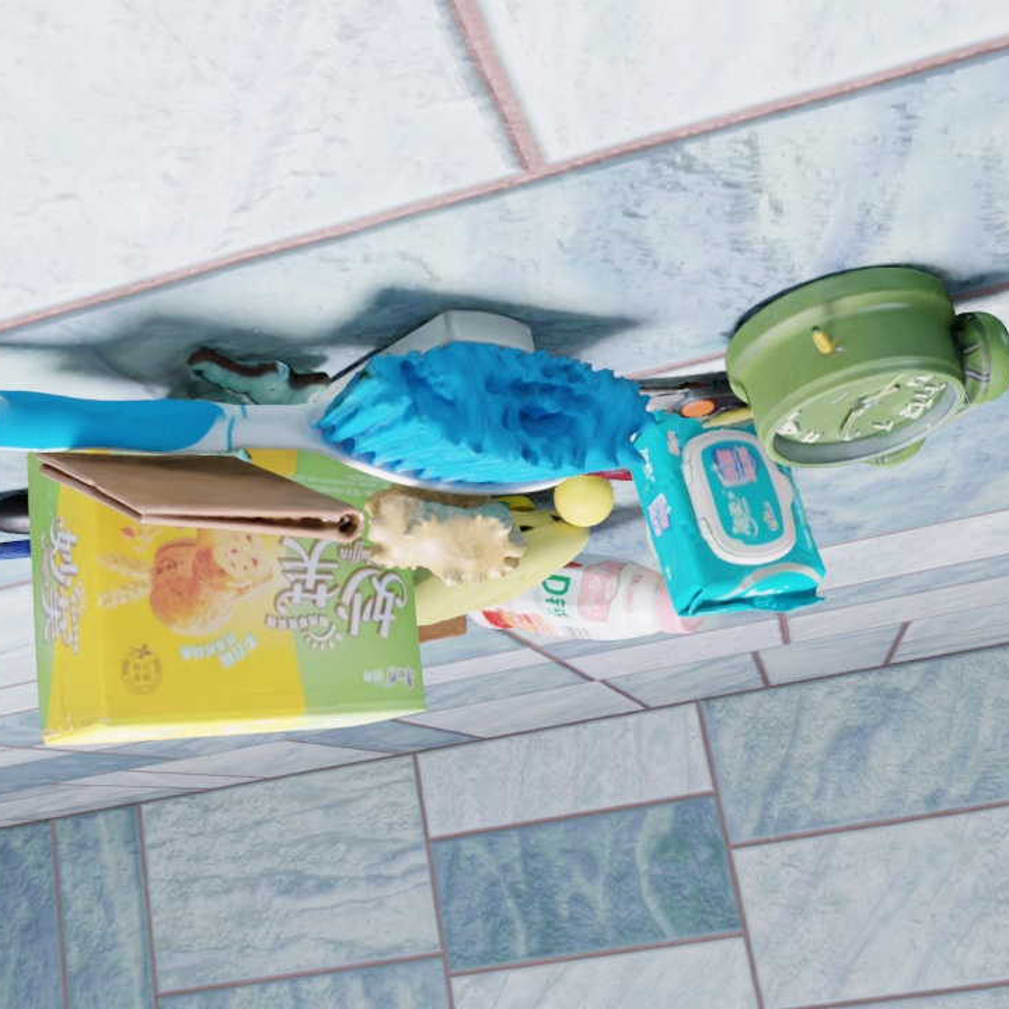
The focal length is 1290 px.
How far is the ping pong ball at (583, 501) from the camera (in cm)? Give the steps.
Opposite edges: (553, 501), (614, 501)
True size across the view ~ 4.1 cm
Size in pixels = 614 - 553 = 61 px
Distance from the camera = focal length * true size / size in pixels = 1290 * 4.1 / 61 = 86.7 cm
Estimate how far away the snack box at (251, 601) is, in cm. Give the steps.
Opposite edges: (33, 601), (415, 601)
True size across the view ~ 20.9 cm
Size in pixels = 415 - 33 = 382 px
Distance from the camera = focal length * true size / size in pixels = 1290 * 20.9 / 382 = 70.6 cm
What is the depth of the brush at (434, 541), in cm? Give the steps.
Opposite edges: (366, 527), (525, 549)
True size across the view ~ 9.0 cm
Size in pixels = sqrt((525 - 366)**2 + (549 - 527)**2) = 161 px
Distance from the camera = focal length * true size / size in pixels = 1290 * 9.0 / 161 = 72.1 cm
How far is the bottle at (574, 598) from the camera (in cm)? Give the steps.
Opposite edges: (475, 614), (697, 629)
True size across the view ~ 17.1 cm
Size in pixels = sqrt((697 - 475)**2 + (629 - 614)**2) = 223 px
Distance from the camera = focal length * true size / size in pixels = 1290 * 17.1 / 223 = 98.9 cm
